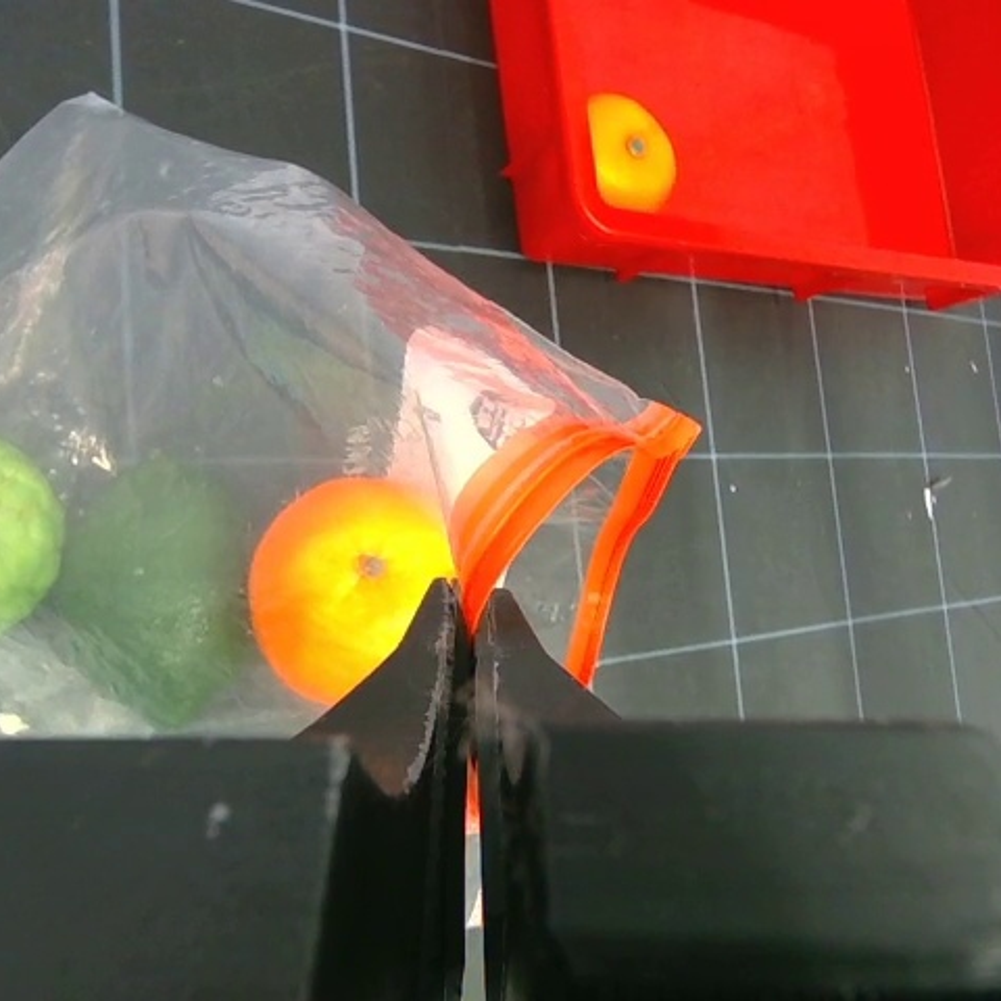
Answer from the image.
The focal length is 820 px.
Prompt: To make the orange fruit at column 628, row 140 bump the dark green fruit at column 147, row 595 by a sideways shove, should the shove go rightward or leftward, as the camera sees it?
Response: Leftward

Prompt: After a horizontal flip of the picture, would the orange fruit at column 628, row 140 sit further to the right or left than the dark green fruit at column 147, row 595?
Response: Left

